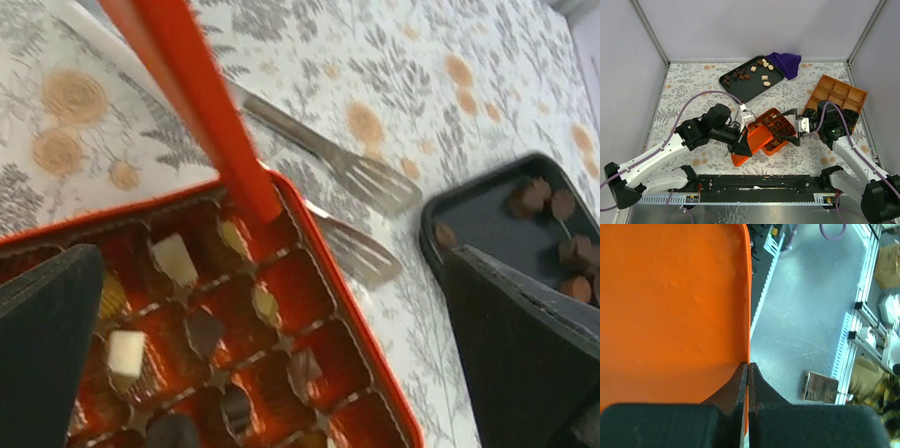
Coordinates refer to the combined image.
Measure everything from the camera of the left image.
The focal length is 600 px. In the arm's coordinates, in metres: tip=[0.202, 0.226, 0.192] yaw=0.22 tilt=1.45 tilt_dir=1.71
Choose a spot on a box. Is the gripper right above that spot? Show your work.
Box: pixel (374, 381)
Where the gripper would land: (63, 400)
Gap right in the image ≈ 0.151 m
Gap up in the image ≈ 0.017 m
Image right, in the arm's axes = (cos(yaw), sin(yaw)) = (cos(0.22), sin(0.22)) = (0.976, 0.218)
Image up, in the arm's axes = (-sin(yaw), cos(yaw)) = (-0.218, 0.976)
Move = gap right × image right + gap up × image up = 0.151 × (0.976, 0.218) + 0.017 × (-0.218, 0.976) = (0.144, 0.050) m
Goal = tip + move = (0.202, 0.226) + (0.144, 0.050) = (0.346, 0.276) m
Distance to move = √(0.144² + 0.050²) = 0.152 m
Lined up (within 0.02 m)? 0.152 ≥ 0.02, so no
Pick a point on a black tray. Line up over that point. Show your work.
Black tray: pixel (500, 215)
Where the gripper would land: (63, 400)
Gap right in the image ≈ 0.357 m
Gap up in the image ≈ 0.201 m
Image right, in the arm's axes = (cos(yaw), sin(yaw)) = (cos(0.22), sin(0.22)) = (0.976, 0.218)
Image up, in the arm's axes = (-sin(yaw), cos(yaw)) = (-0.218, 0.976)
Move = gap right × image right + gap up × image up = 0.357 × (0.976, 0.218) + 0.201 × (-0.218, 0.976) = (0.305, 0.274) m
Goal = tip + move = (0.202, 0.226) + (0.305, 0.274) = (0.507, 0.500) m
Distance to move = √(0.305² + 0.274²) = 0.410 m
Lined up to begin with (within 0.02 m)? 0.410 ≥ 0.02, so no
